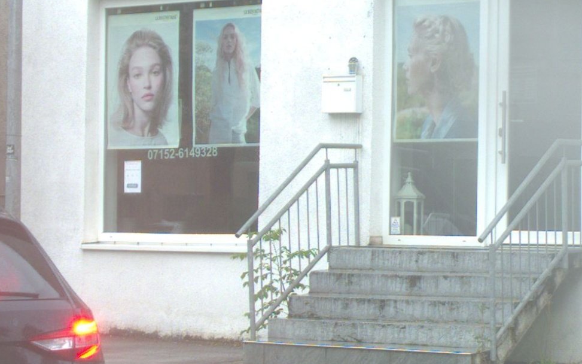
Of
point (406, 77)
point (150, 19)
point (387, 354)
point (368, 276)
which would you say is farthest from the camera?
point (150, 19)

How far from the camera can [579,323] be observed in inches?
646

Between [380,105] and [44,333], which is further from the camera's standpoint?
[380,105]

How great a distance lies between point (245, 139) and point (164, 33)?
1439 millimetres

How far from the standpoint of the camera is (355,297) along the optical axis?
54.5 feet

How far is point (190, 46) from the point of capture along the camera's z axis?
1932cm

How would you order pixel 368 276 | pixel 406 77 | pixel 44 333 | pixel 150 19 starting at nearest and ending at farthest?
1. pixel 44 333
2. pixel 368 276
3. pixel 406 77
4. pixel 150 19

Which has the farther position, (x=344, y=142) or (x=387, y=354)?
(x=344, y=142)

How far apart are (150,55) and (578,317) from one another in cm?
542

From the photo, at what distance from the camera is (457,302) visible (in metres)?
16.1

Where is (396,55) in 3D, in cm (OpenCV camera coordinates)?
(91, -108, 1770)

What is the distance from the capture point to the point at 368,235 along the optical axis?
17.7m

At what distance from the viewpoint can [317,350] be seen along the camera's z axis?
1589cm

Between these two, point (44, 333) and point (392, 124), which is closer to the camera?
point (44, 333)

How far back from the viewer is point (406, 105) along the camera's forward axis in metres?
17.7

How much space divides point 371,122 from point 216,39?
216cm

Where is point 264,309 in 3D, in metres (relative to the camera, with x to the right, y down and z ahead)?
(-0.23, 1.13, 18.34)

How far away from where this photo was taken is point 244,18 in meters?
18.9

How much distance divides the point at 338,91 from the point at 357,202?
987mm

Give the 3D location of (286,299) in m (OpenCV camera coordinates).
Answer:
(-0.04, 1.03, 18.20)

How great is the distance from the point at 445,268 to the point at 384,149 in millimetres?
1568

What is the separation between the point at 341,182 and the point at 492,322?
9.15 ft

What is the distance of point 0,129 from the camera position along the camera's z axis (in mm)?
23619
